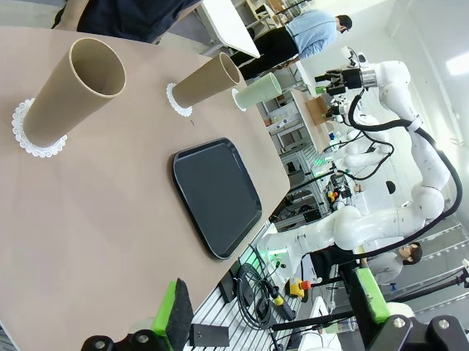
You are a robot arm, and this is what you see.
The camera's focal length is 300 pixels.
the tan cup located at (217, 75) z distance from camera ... 25.4 inches
